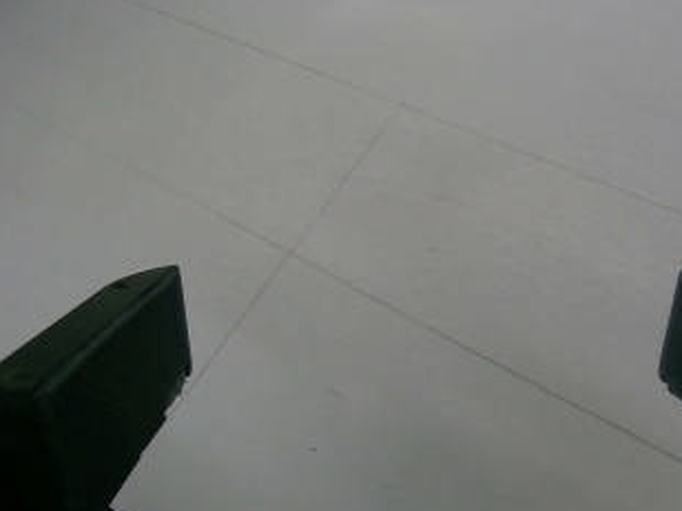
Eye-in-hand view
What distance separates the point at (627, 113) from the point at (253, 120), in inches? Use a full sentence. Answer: The vector from the point at (627, 113) to the point at (253, 120) has a length of 7.0 inches.
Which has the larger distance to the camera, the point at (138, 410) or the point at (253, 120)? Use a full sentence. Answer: From the camera's viewpoint, the farther of the point at (138, 410) and the point at (253, 120) is the point at (253, 120).
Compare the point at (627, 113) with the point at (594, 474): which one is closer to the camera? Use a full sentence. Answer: Checking the point at (627, 113) against the point at (594, 474), the one with less depth is the point at (594, 474).
